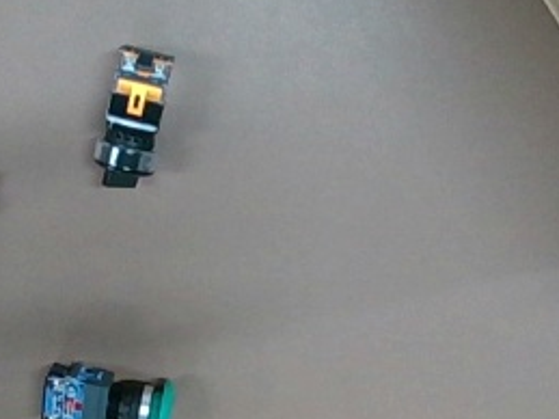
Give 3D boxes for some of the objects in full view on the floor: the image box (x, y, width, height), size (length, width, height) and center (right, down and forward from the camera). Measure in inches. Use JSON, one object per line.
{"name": "small robot toy", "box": [95, 45, 78, 143], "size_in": [2.9, 1.2, 1.4], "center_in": [-3.2, -1.9, 18.3]}

